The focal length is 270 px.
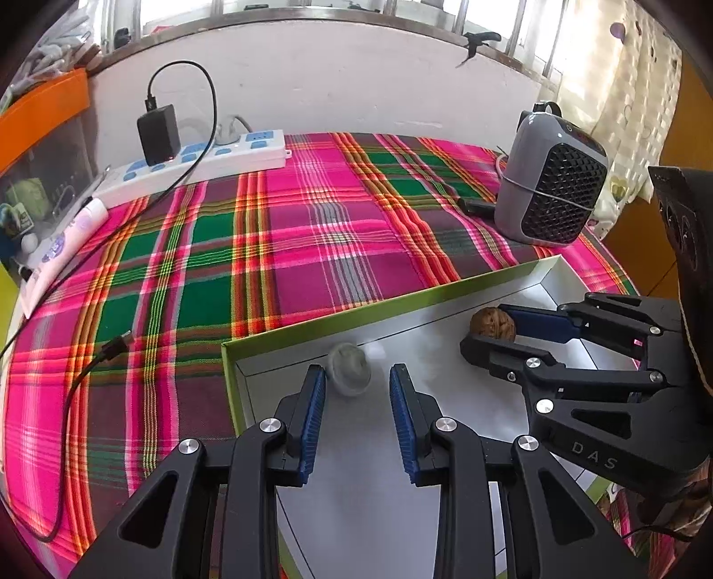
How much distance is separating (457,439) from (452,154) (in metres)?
0.42

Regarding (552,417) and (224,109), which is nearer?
(552,417)

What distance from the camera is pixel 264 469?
0.06m

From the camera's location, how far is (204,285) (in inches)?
6.38

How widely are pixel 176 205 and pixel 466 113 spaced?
1.752ft

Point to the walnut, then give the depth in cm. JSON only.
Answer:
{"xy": [493, 324], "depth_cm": 14.0}

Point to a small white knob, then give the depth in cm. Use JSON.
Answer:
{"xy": [350, 370], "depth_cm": 12.5}

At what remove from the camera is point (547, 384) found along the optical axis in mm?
89

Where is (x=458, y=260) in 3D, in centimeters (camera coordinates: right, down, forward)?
(8.0, -3.3, 20.4)

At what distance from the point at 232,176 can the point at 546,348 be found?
33.2 cm

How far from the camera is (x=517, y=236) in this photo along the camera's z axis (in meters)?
0.22

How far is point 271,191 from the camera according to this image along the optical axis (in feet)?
0.78

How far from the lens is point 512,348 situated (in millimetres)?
116

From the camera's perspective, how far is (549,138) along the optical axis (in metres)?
0.15

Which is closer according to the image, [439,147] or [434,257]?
[434,257]

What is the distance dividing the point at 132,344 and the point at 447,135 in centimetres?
59.1

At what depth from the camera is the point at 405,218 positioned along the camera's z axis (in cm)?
23.1

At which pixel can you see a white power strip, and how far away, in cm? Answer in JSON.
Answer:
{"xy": [245, 154], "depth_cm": 24.4}

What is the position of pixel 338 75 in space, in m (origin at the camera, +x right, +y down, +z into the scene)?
(-0.029, -0.369, 0.333)

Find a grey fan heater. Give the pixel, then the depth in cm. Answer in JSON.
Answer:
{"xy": [548, 192], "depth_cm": 17.8}

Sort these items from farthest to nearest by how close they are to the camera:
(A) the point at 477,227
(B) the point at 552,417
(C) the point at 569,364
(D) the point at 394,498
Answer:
(A) the point at 477,227, (C) the point at 569,364, (D) the point at 394,498, (B) the point at 552,417
